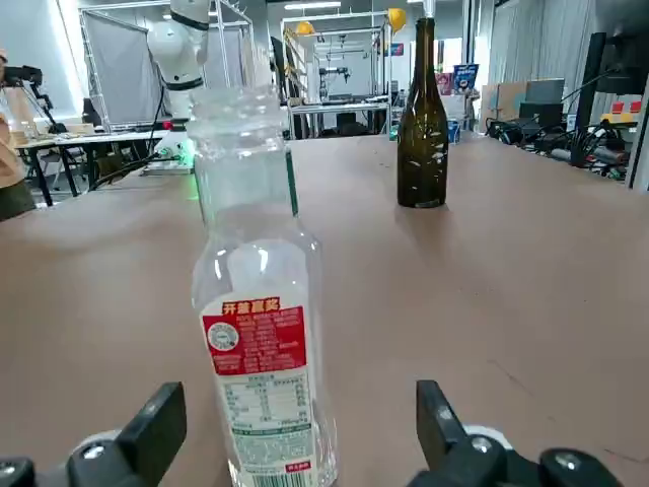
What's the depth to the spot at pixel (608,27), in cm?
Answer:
122.4 cm.
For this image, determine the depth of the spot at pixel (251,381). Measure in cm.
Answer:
16.8 cm.
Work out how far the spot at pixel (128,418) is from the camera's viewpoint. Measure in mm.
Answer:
264 mm.
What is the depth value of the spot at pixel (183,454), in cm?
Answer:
23.5 cm.
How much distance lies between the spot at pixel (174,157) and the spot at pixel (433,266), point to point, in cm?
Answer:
92.3 cm.
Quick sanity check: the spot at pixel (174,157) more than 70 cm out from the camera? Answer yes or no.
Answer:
Yes.
